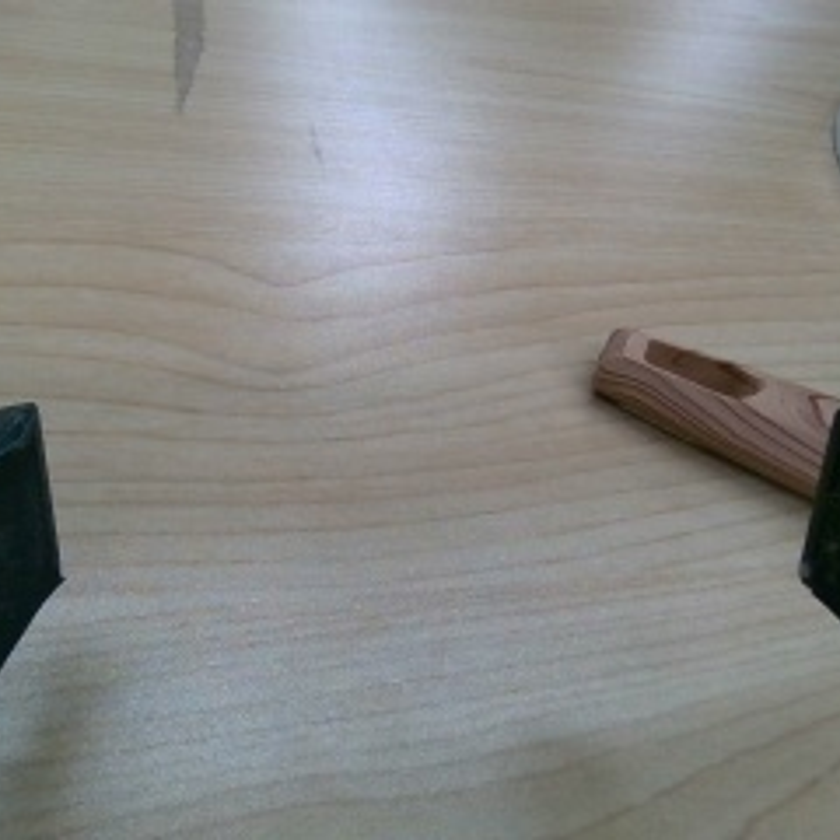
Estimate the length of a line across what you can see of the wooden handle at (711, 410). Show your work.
Actual span ≈ 1.7 cm
Edges: (700, 444), (730, 361)
Apparent span = √((730 − 700)² + (444 − 361)²) = 88 px
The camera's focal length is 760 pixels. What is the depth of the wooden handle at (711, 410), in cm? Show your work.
Depth = focal length × actual span ÷ apparent span = 760 × 1.7 ÷ 88 = 14.7 cm
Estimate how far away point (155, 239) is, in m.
0.164
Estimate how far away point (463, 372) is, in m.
0.154
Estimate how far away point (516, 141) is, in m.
0.212
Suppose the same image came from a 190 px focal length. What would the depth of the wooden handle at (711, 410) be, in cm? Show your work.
Depth = focal length × actual span ÷ apparent span = 190 × 1.7 ÷ 88 = 3.7 cm
